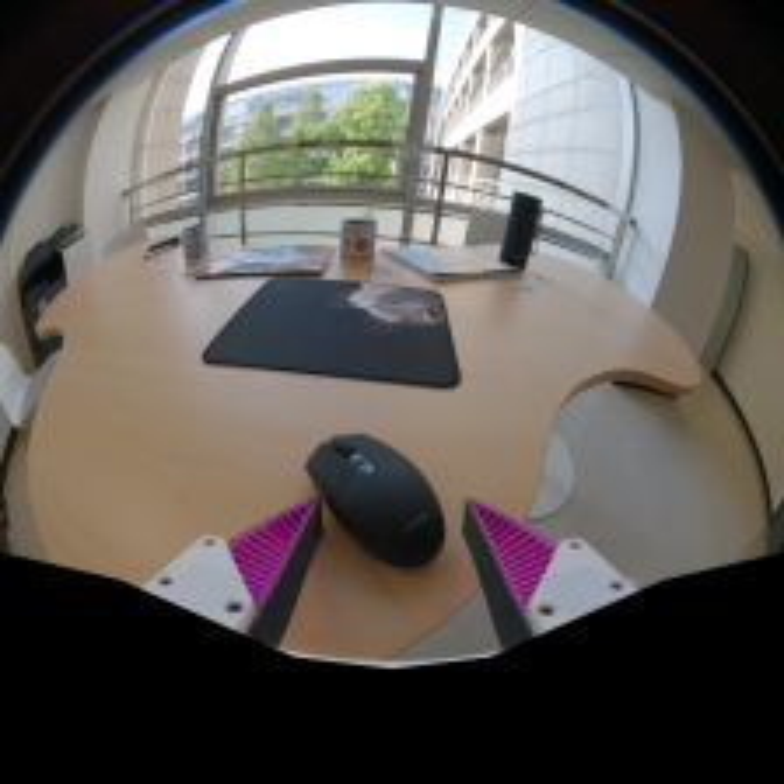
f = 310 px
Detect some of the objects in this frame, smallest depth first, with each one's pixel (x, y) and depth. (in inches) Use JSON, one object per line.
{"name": "black computer mouse", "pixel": [372, 488], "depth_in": 6.9}
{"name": "black mouse pad", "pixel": [327, 327], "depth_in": 14.8}
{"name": "magazine", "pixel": [246, 260], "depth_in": 21.8}
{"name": "magazine", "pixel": [432, 260], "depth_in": 24.2}
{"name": "black cylindrical speaker", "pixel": [523, 218], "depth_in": 25.2}
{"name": "white chair", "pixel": [558, 477], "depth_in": 47.1}
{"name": "white chair", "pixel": [484, 229], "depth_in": 51.6}

